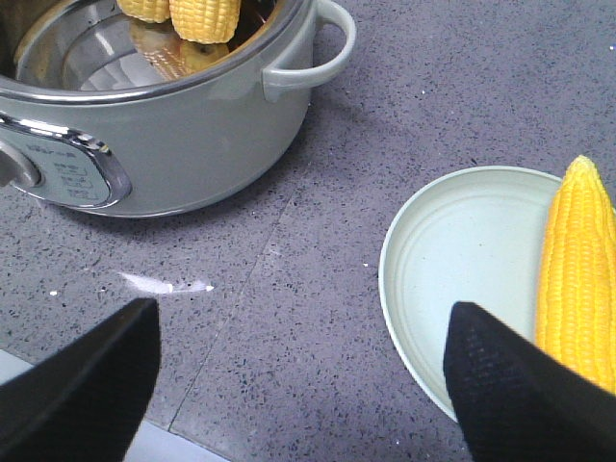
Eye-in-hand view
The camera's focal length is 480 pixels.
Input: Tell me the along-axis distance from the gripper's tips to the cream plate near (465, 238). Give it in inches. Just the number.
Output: 8.8
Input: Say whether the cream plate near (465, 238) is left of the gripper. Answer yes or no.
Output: no
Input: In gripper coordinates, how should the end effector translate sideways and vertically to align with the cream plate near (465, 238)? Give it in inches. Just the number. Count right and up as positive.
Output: 4.6, -2.9
